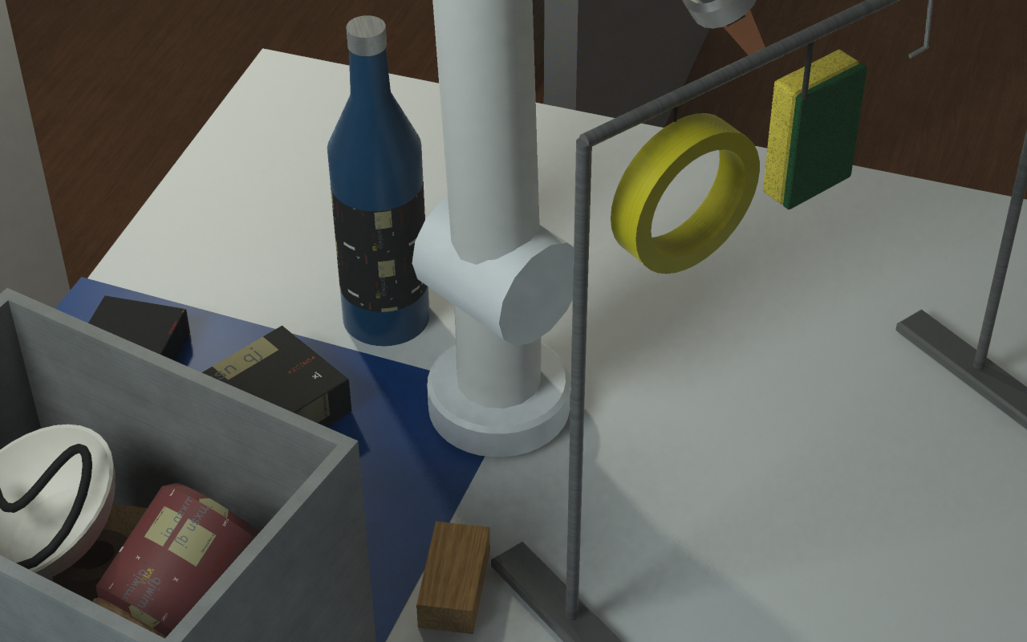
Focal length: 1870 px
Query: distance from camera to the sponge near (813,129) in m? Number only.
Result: 1.21
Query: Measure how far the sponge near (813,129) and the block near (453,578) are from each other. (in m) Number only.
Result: 0.43
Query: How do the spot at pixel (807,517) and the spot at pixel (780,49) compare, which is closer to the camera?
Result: spot at pixel (780,49)
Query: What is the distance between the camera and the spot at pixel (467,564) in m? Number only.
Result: 1.39
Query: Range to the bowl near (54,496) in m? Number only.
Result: 1.30
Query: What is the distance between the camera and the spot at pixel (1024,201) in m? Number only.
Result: 1.74
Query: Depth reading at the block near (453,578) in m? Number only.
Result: 1.38
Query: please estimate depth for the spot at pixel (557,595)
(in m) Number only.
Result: 1.39
